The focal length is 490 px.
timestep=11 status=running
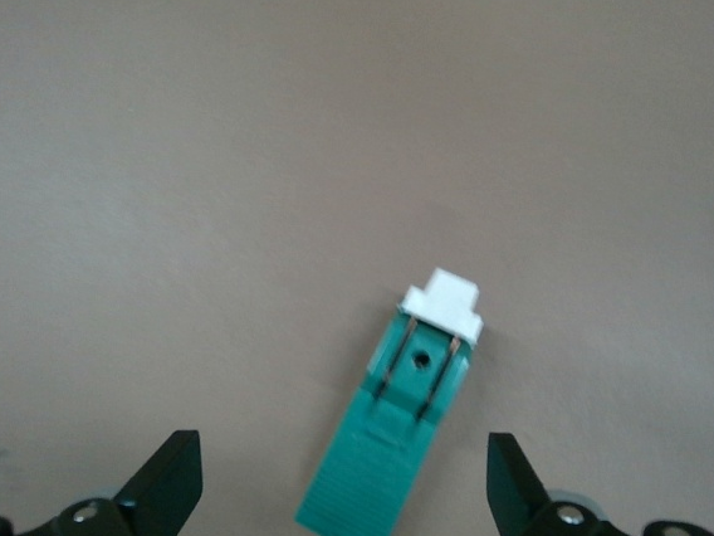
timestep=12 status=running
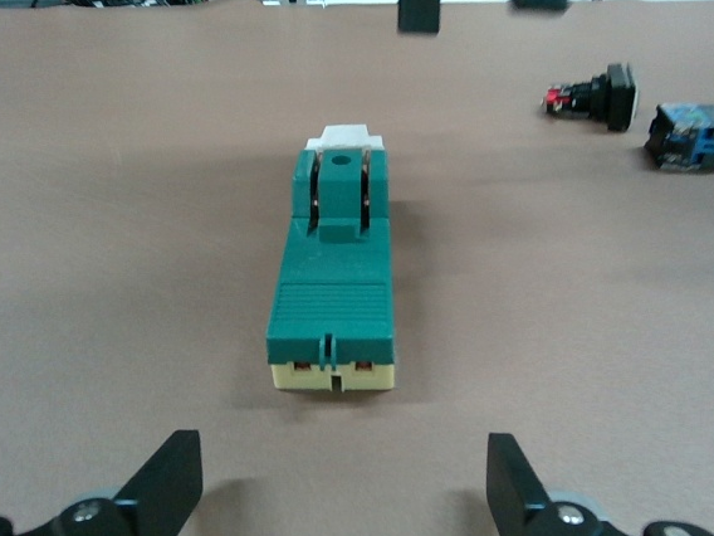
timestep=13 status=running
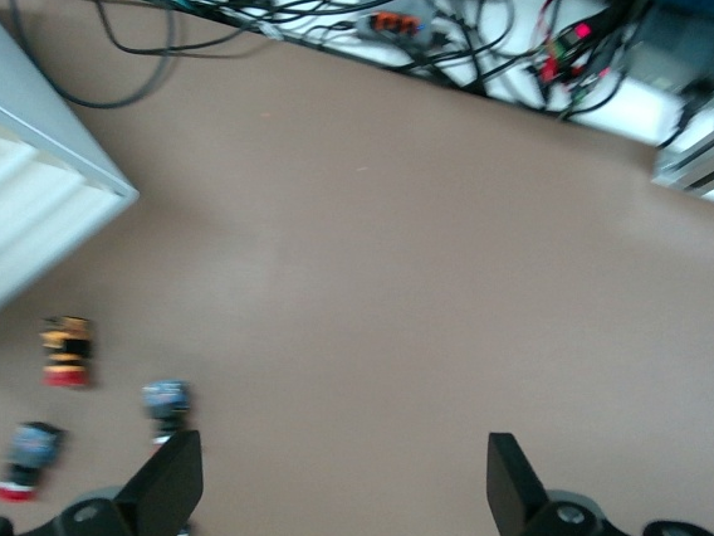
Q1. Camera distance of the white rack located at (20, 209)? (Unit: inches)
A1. 19.8 inches

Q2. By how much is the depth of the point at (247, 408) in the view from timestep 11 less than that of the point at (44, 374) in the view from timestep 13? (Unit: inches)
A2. 12.1 inches

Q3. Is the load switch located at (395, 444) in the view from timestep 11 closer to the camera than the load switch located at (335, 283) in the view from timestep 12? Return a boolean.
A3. false

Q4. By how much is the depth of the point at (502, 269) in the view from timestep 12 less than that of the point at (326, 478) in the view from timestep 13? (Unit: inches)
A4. 11.5 inches

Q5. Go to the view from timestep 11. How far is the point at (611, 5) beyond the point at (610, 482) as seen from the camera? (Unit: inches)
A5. 3.7 inches

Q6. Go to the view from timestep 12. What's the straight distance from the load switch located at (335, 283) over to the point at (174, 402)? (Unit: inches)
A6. 2.8 inches

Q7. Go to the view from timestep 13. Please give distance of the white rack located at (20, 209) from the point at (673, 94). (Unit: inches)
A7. 28.3 inches

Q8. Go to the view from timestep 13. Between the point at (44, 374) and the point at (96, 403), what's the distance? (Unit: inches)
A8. 2.9 inches

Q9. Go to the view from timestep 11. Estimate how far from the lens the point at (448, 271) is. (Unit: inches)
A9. 11.1 inches

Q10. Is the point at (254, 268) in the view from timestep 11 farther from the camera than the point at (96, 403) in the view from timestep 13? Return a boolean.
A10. false

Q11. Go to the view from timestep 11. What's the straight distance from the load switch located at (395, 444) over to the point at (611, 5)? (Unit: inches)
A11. 13.2 inches

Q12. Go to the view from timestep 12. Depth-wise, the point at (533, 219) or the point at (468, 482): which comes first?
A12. the point at (468, 482)

